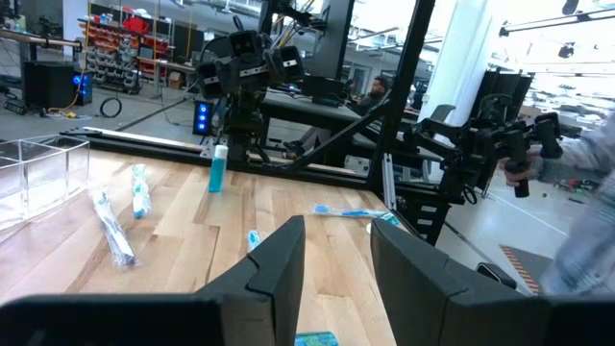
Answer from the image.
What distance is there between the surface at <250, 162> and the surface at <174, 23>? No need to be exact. Around 364 cm.
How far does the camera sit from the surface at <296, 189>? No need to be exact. 56 cm, roughly.
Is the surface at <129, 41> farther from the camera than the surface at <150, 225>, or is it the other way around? The surface at <129, 41>, I'd say.
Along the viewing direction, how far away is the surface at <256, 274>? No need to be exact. 7 cm from the camera.
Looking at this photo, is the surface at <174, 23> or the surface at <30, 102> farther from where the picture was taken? The surface at <174, 23> is deeper.
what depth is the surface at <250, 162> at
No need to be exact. That's 63 cm.
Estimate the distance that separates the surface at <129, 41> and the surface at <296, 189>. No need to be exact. About 397 cm apart.
